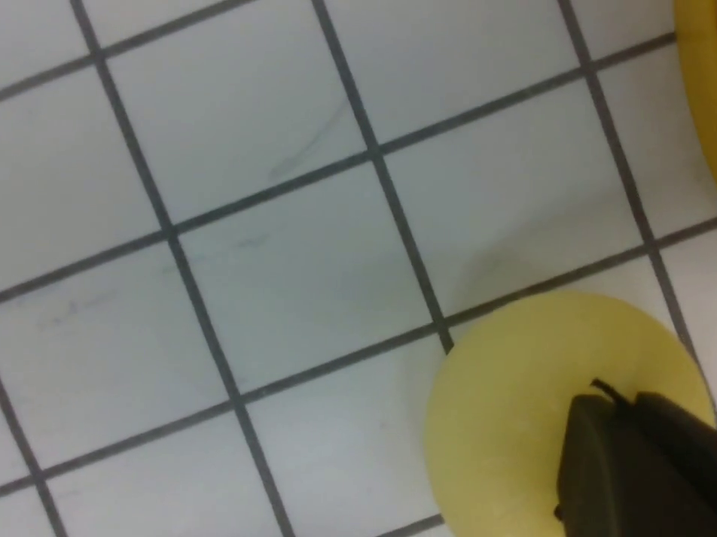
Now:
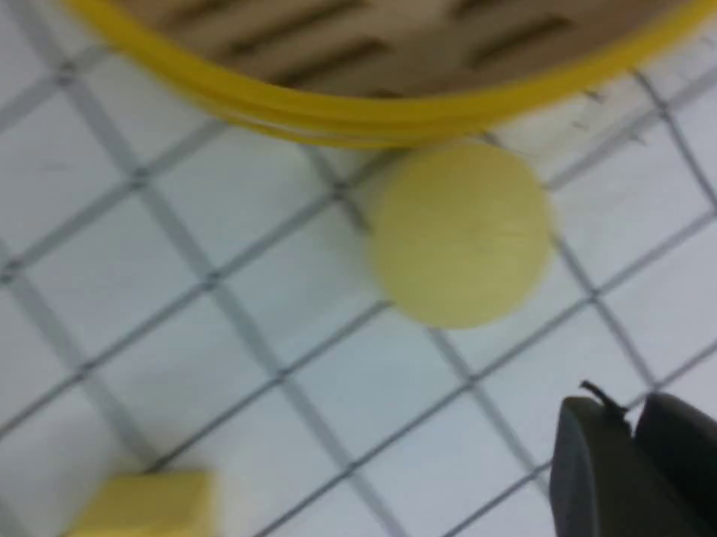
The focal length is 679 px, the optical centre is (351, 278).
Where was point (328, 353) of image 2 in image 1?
out of view
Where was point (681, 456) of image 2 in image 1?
on the gripper
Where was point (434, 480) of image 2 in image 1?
out of view
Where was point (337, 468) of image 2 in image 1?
out of view
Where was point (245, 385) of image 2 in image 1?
out of view
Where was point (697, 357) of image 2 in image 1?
out of view
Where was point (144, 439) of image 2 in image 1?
out of view
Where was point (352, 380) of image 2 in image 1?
out of view
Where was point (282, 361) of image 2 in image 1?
out of view
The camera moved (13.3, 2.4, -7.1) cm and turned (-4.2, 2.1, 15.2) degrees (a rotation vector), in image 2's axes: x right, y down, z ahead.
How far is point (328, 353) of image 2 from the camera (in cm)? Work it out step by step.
Same point in image 1: out of view, so can't triangulate
Estimated depth ~ 23.0 cm
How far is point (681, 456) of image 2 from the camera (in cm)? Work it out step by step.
Same point in image 1: it moves with the camera, so can't triangulate
Estimated depth ~ 9.8 cm
